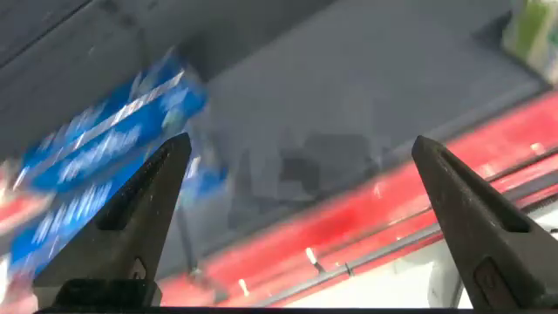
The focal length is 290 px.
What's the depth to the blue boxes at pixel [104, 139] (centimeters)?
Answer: Close to 24.1 centimeters.
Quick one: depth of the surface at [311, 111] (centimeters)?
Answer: Depth: 22.4 centimeters.
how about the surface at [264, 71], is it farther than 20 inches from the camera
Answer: No
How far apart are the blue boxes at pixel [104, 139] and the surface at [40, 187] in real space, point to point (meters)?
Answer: About 0.081 meters apart.
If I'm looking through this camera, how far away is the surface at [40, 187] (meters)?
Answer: 0.256 meters from the camera.
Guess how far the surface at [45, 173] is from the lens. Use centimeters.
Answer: 24.9 centimeters or so.
